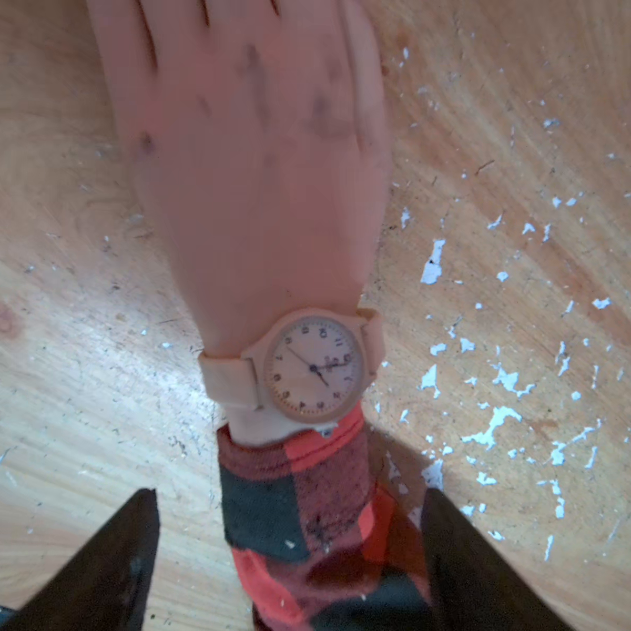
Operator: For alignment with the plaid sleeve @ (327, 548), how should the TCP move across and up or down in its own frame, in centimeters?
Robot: Move the gripper 1.4 centimeters to the right and 3.5 centimeters down.
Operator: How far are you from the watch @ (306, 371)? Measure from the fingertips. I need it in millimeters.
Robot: My estimate: 34 millimeters.
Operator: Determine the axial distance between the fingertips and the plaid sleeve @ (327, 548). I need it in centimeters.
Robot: Something like 1.0 centimeters.
